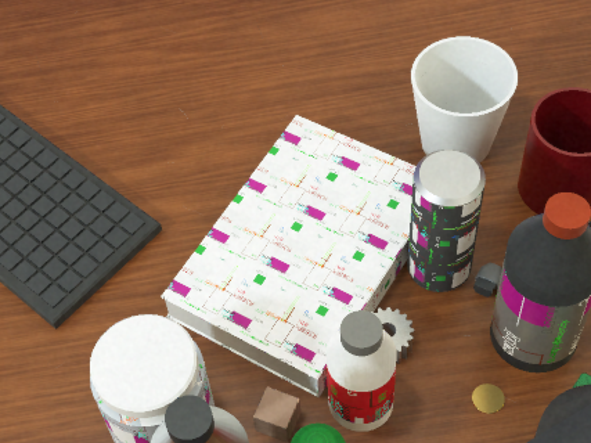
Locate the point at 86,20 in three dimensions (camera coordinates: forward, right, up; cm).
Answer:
(114.7, -21.4, 20.6)

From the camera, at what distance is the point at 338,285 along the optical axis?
0.920 meters

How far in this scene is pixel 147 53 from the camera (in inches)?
43.98

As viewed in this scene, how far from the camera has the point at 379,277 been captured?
0.923m

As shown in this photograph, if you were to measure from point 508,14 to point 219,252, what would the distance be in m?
0.396

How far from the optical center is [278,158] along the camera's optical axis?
994 mm

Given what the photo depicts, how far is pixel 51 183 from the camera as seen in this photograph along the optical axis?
1.012 metres

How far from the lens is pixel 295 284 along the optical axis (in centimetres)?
92.2

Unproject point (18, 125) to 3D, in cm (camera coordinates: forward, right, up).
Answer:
(105.6, -26.2, 9.1)

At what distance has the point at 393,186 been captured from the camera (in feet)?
3.190

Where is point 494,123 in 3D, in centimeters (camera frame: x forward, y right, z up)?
(96.7, 16.7, 8.2)

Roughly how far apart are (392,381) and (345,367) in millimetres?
48

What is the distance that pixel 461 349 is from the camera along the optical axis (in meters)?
0.922

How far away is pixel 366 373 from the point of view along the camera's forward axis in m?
0.811
